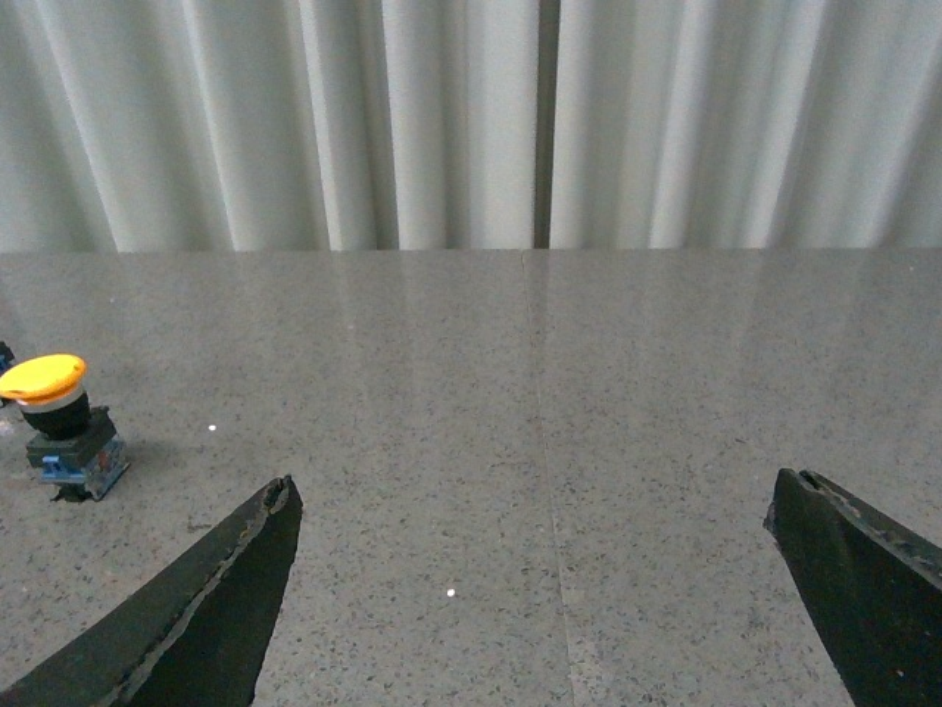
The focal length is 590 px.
how far do I still have to push forward to be even with the yellow cap at x=44, y=379
Give it in inches.
Answer: 6.9
Estimate the left/right move needed to align the gripper with the yellow cap at x=44, y=379. Give it in inches. Positive means right.
Answer: -8.9
